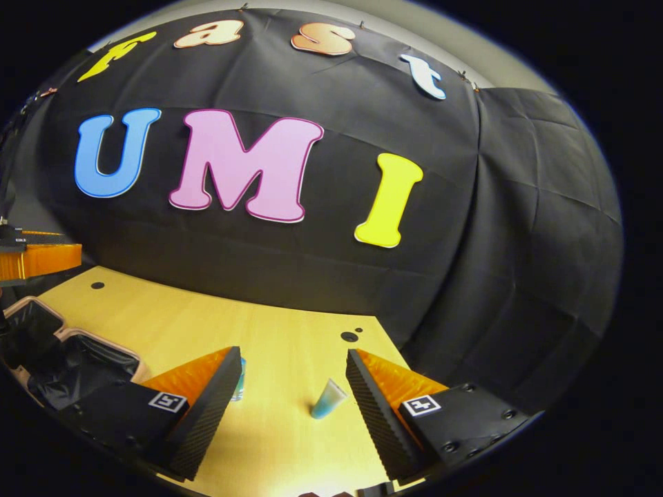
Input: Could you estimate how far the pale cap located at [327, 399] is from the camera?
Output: Depth: 28cm.
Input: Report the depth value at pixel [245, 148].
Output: Maybe 47cm.
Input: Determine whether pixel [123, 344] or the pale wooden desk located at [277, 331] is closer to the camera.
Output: It's pixel [123, 344].
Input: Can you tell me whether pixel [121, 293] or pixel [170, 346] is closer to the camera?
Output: Pixel [170, 346] is closer.
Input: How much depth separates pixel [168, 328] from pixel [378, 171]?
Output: Roughly 18cm farther from the camera.
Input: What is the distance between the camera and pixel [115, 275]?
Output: 50cm from the camera.
